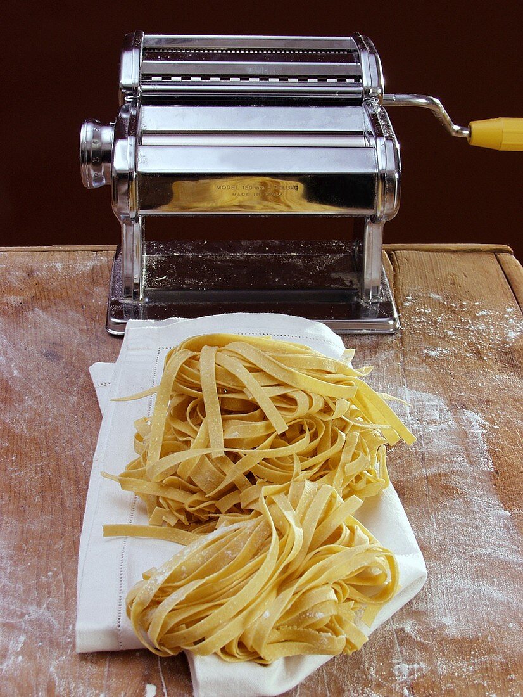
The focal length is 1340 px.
Any idea how wide the fresh egg pasta near x=259, y=502 is?
A. 192 millimetres
B. 327 millimetres

A. 192 millimetres

What is the length of the adjustment knob at its widest or tallest, whichever is longer?
A. 7 millimetres
B. 26 millimetres
C. 49 millimetres
D. 14 millimetres

C. 49 millimetres

What's the biggest dimension of the nest of tagliatelle near x=254, y=433?
A. 174 millimetres
B. 372 millimetres

A. 174 millimetres

